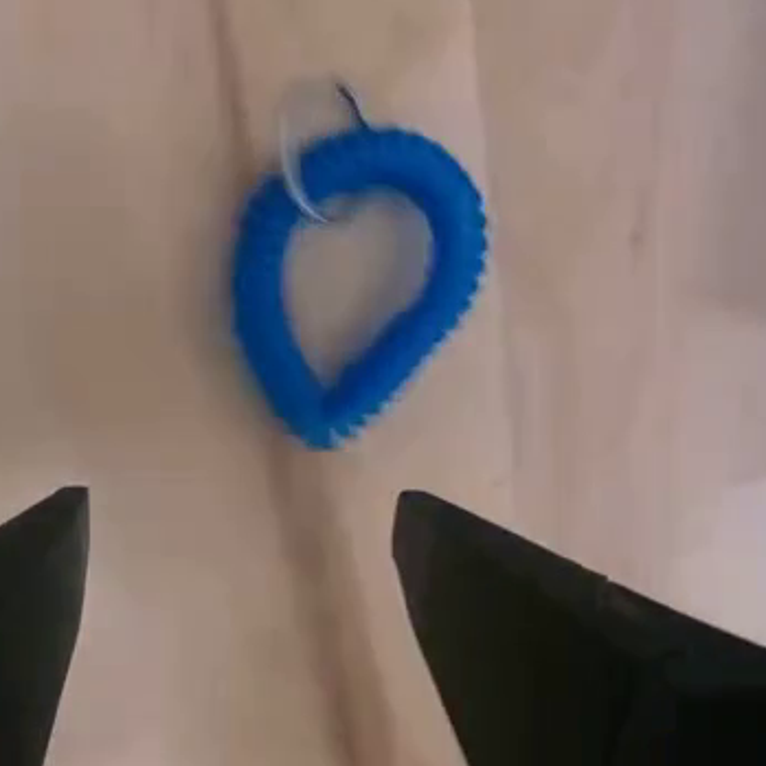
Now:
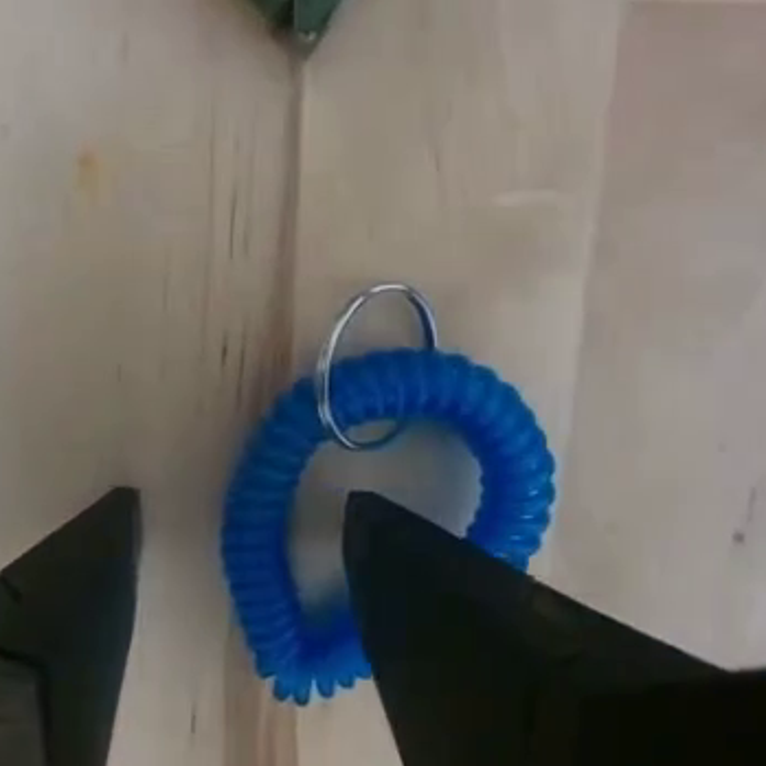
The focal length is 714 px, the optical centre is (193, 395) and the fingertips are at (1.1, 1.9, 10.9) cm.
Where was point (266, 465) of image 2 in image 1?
[257, 252]
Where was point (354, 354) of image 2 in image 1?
[304, 142]
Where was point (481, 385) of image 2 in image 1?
[414, 150]
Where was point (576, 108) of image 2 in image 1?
out of view
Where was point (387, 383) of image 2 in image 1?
[342, 162]
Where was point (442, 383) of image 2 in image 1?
[384, 154]
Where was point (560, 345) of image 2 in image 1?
[464, 99]
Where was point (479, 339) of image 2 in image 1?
[401, 108]
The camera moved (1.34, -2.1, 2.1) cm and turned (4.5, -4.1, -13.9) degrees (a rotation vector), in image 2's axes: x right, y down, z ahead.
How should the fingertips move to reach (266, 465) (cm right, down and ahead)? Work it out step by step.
Same point in image 1: (257, 252)
Lens distortion: small
Corrected for the turn = (257, 252) rotated by (-4.5, 4.1, 13.9) degrees = (333, 333)
Parallax in y = 333 - 465 = -132 px
Pixels from centre = 333 - 395 = -62 px
Depth = (focal length · move down - pixels from centre · move ahead) / parallax = (714 · (-2.1) - (-62) · 2.1) / (-132) = (-1499.4 - (-130.2)) / (-132) = -1369.2 / (-132) = 10.4 cm
Right of the camera = (x - centre x) · depth / focal length = (266 - 193) · 10.4 / 714 = 1.1 cm
Down from the camera = (y - centre y) · depth / focal length = (465 - 395) · 10.4 / 714 = 1.0 cm
From the fingertips = (right, down, depth) - fingertips = (1.1, 1.0, 10.4) - (1.1, 1.9, 10.9) = (0.0, -0.9, -0.5) cm
Would the fingertips close on that exact spot? yes
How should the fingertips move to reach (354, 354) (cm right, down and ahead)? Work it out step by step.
Same point in image 1: (304, 142)
Lens distortion: small
Corrected for the turn = (304, 142) rotated by (-4.5, 4.1, 13.9) degrees = (404, 239)
Parallax in y = 239 - 354 = -115 px
Pixels from centre = 239 - 395 = -156 px
Depth = (focal length · move down - pixels from centre · move ahead) / parallax = (714 · (-2.1) - (-156) · 2.1) / (-115) = (-1499.4 - (-327.6)) / (-115) = -1171.8 / (-115) = 10.2 cm
Right of the camera = (x - centre x) · depth / focal length = (354 - 193) · 10.2 / 714 = 2.3 cm
Down from the camera = (y - centre y) · depth / focal length = (354 - 395) · 10.2 / 714 = -0.6 cm
From the fingertips = (right, down, depth) - fingertips = (2.3, -0.6, 10.2) - (1.1, 1.9, 10.9) = (1.2, -2.5, -0.7) cm
Would the fingertips close on that exact spot? no
